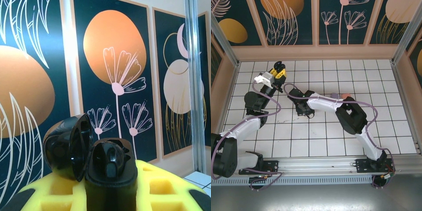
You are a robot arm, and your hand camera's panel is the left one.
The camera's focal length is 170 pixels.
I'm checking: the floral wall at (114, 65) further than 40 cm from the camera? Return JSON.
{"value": true}

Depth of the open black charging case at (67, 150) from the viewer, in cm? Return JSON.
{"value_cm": 6.4}

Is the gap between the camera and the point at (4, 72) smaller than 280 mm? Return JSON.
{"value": false}

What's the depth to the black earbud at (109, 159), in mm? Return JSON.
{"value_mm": 66}

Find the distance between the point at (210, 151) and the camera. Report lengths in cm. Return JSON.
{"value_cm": 80.5}

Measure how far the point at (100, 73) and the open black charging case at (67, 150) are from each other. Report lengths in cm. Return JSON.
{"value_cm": 52.6}

